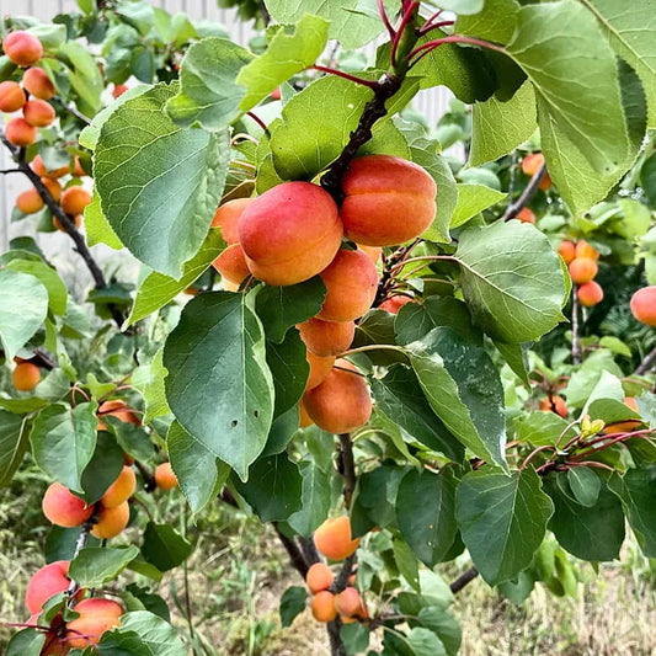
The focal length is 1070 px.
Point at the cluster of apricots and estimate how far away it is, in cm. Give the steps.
Location: (320, 249)
Opposite edges: (308, 424), (355, 160)
Span in pixels = √((355 − 308)² + (424 − 160)²) = 268 px
Real span ≈ 12.7 cm
Depth = focal length × real span / span in pixels = 1070 × 12.7 / 268 = 50.7 cm
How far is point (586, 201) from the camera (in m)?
0.512
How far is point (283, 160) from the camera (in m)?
0.510
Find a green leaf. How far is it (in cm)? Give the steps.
Location: (158, 181)
Opposite edges: (145, 92), (175, 275)
Span in pixels = √((175 − 145)² + (275 − 92)²) = 185 px
Real span ≈ 8.4 cm
Depth = focal length × real span / span in pixels = 1070 × 8.4 / 185 = 48.6 cm
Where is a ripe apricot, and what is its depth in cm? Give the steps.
Location: (291, 233)
Opposite edges: (251, 272), (329, 195)
Span in pixels = √((329 − 251)² + (272 − 195)²) = 110 px
Real span ≈ 5.0 cm
Depth = focal length × real span / span in pixels = 1070 × 5.0 / 110 = 48.6 cm
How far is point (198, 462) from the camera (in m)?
0.571
